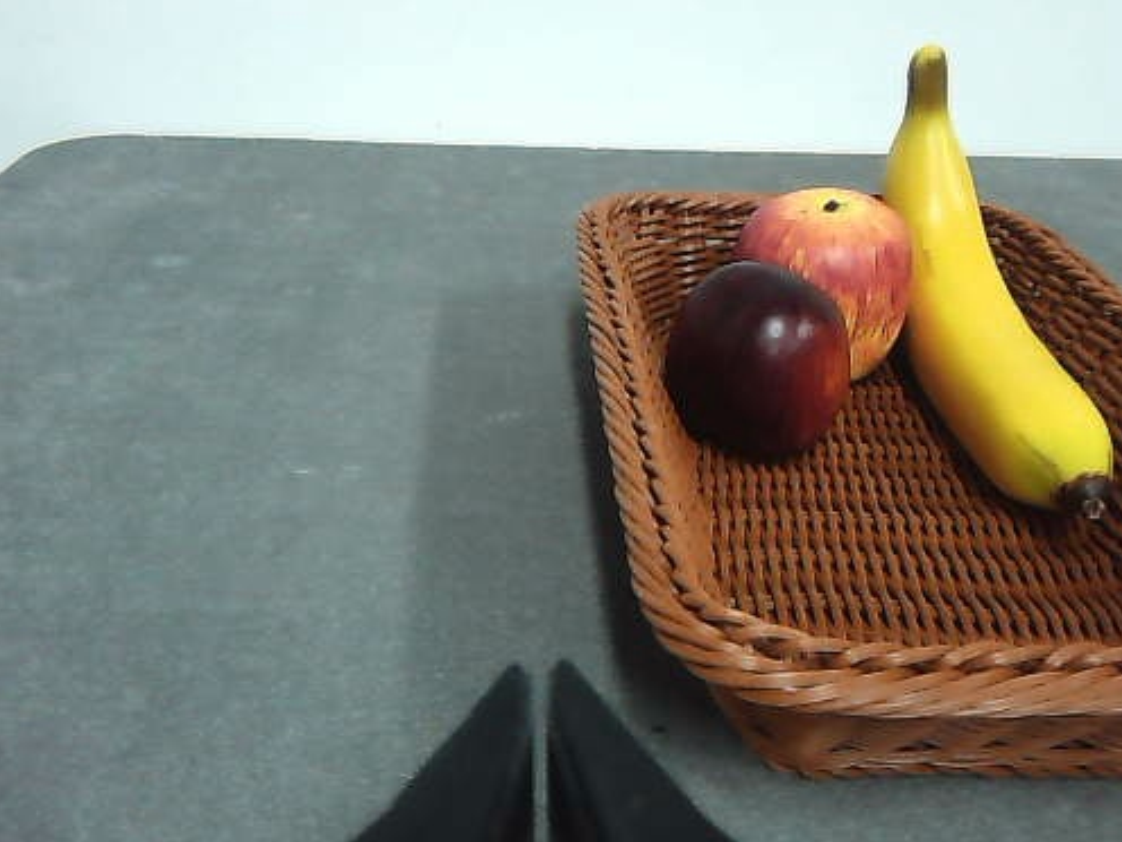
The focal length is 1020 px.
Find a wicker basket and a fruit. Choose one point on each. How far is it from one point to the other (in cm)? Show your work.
Wicker basket: pixel (878, 614), depth ≈ 29.7 cm
Fruit: pixel (833, 236), depth ≈ 37.2 cm
Gap in the image plane ≈ 12.5 cm
Depth gap = 37.2 - 29.7 = 7.5 cm
Straight-line distance = sqrt(gap in the image plane^2 + depth gap^2) = sqrt(12.5^2 + 7.5^2) = 14.6 cm
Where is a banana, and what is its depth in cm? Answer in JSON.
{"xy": [1034, 433], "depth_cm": 32.1}
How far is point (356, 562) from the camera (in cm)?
32.2
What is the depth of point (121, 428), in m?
0.378
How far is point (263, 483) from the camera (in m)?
0.355
